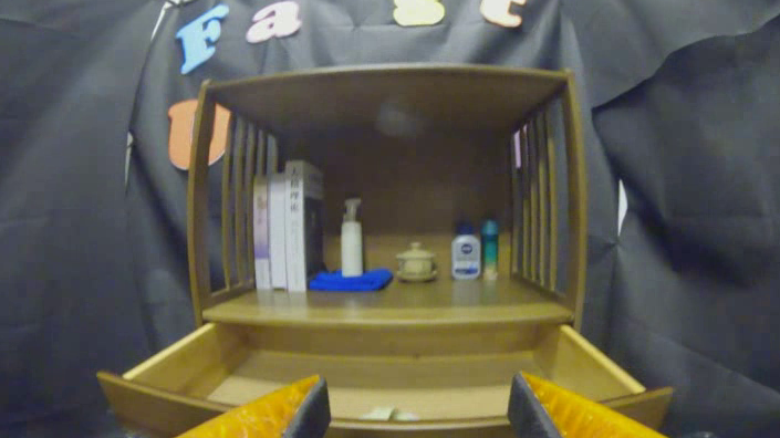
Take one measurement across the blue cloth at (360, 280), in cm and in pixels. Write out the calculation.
Physical size ≈ 16.0 cm
Edge pixels: (308, 284), (391, 279)
Size in the image = √((391 - 308)² + (284 - 279)²) = 83 px
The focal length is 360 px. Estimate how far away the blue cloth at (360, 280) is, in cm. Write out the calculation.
Distance from the camera = focal length · physical size / size in the image = 360 · 16.0 / 83 = 69.4 cm
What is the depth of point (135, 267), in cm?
104.5
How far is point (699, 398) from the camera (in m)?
0.549
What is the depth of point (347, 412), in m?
0.396
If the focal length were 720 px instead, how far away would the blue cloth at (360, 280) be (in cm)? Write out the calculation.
Distance from the camera = focal length · physical size / size in the image = 720 · 16.0 / 83 = 138.8 cm
